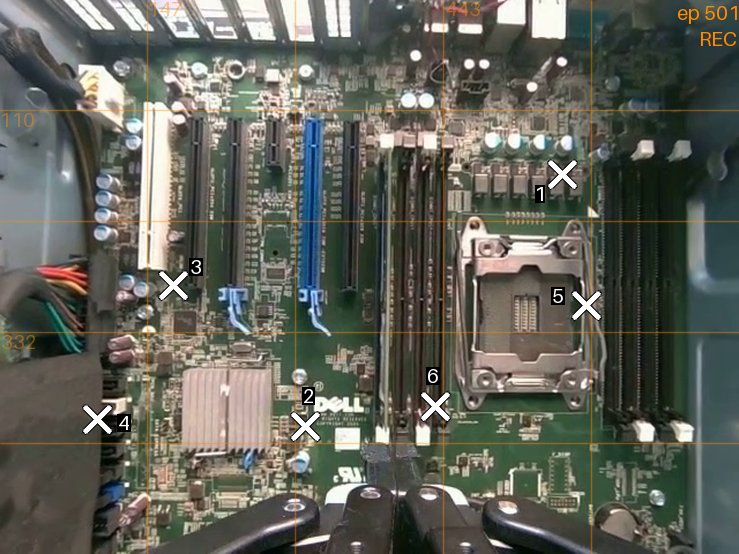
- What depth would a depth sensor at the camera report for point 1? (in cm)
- 25.3 centimeters
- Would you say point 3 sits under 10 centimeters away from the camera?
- No
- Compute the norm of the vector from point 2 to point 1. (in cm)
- 19.9 centimeters
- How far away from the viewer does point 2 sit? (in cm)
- 24.4 centimeters
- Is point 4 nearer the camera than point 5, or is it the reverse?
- Point 4
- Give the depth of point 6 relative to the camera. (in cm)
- 24.4 centimeters
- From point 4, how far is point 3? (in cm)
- 7.5 centimeters
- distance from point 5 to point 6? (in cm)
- 10.0 centimeters
